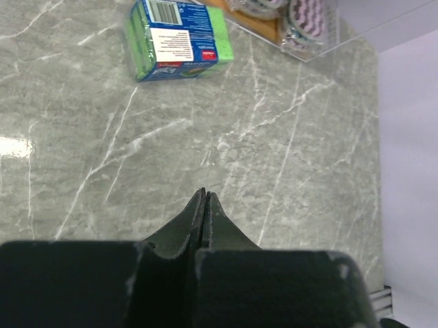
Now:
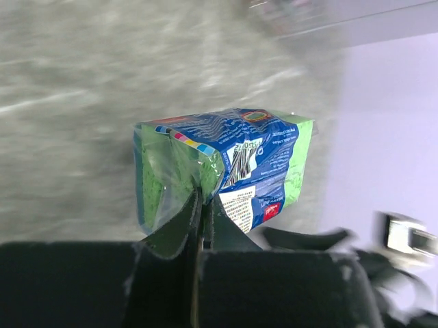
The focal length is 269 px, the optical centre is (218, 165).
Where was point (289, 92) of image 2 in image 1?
[324, 101]
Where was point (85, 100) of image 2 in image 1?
[185, 124]
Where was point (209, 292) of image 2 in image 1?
on the gripper
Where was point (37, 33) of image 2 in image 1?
[159, 91]
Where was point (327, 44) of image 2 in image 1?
[354, 55]
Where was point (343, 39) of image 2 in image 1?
[370, 47]
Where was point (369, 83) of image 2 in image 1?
[405, 79]
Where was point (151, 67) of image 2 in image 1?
[218, 99]
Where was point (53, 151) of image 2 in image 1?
[172, 156]
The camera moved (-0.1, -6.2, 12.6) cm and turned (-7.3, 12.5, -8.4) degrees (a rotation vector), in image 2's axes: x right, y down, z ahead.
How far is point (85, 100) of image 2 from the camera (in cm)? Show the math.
Same point in image 1: (185, 124)
Lens distortion: small
Corrected for the turn = (185, 124) rotated by (7.3, -12.5, 8.4) degrees = (131, 76)
Disparity in x = 131 - 85 = 46 px
Pixels from centre = 131 - 218 = -87 px
Depth = (focal length · move right - pixels from centre · move ahead) / disparity = (269 · (-0.1) - (-87) · 12.6) / 46 = (-26.9 - (-1096.2)) / 46 = 1069.3 / 46 = 23.2 cm
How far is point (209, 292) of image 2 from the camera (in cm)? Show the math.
Same point in image 1: it moves with the camera, so can't triangulate
Depth by eye ≈ 3.0 cm
